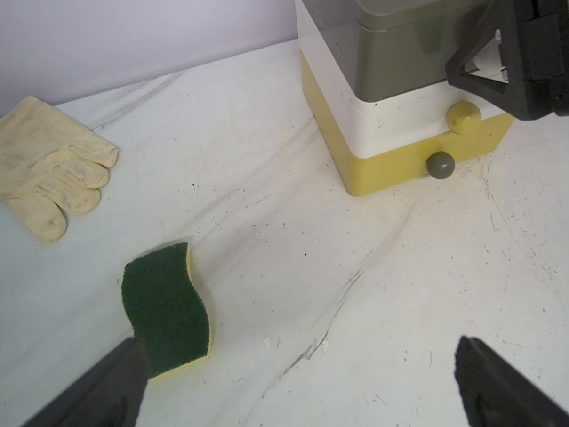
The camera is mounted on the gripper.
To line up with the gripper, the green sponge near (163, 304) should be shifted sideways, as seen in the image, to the right.
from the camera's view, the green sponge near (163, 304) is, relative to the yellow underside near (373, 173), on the left.
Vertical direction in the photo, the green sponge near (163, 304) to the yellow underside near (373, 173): up.
